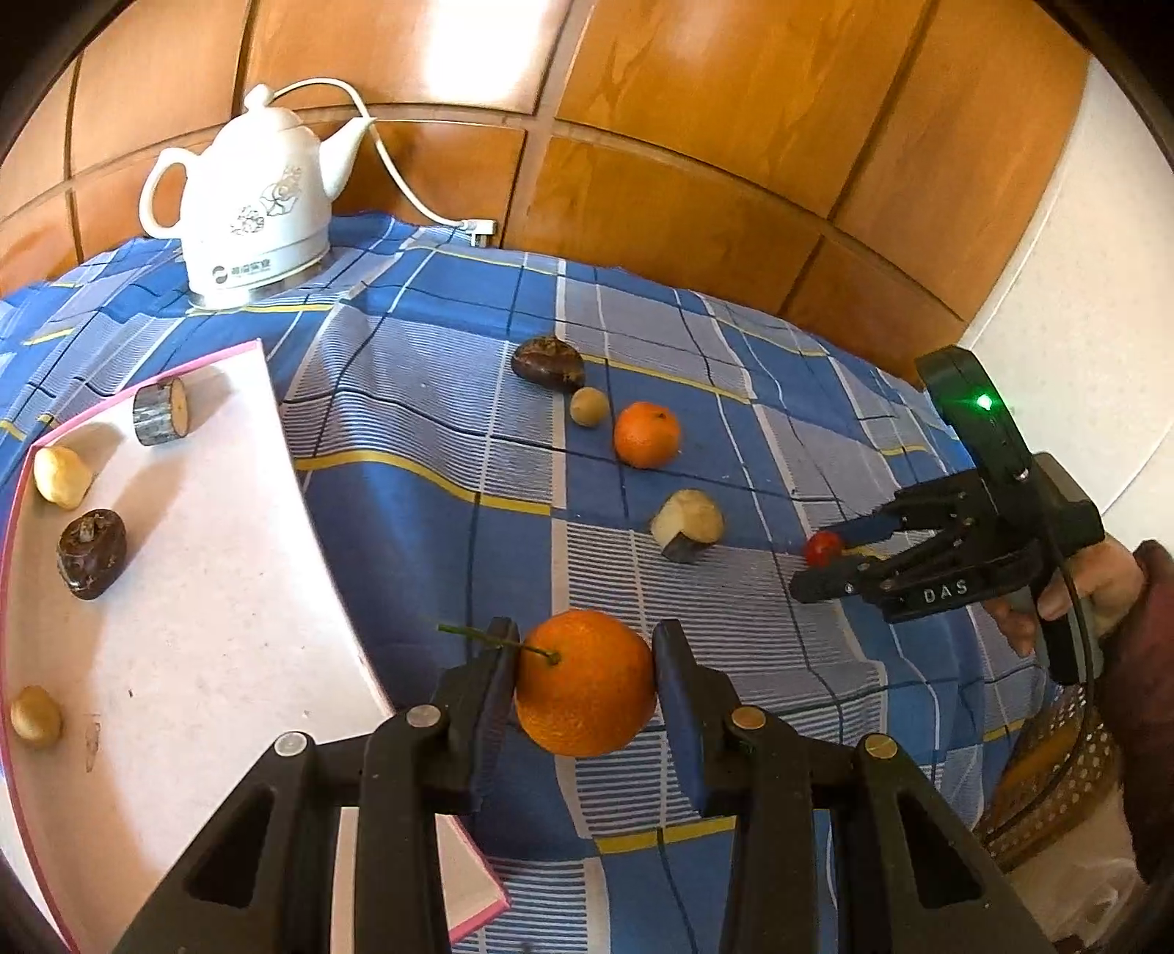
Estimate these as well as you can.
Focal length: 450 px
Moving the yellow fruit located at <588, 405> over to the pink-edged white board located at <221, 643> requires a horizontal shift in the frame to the left.
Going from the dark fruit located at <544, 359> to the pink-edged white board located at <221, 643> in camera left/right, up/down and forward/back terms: 11.9 cm left, 15.2 cm down and 14.8 cm back.
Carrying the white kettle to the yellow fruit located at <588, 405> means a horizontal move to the right in the frame.
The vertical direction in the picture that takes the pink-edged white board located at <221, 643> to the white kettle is up.
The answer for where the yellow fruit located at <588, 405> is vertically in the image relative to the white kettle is down.
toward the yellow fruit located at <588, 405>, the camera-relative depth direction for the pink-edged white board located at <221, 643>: farther
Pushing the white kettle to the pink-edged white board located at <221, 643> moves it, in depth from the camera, closer
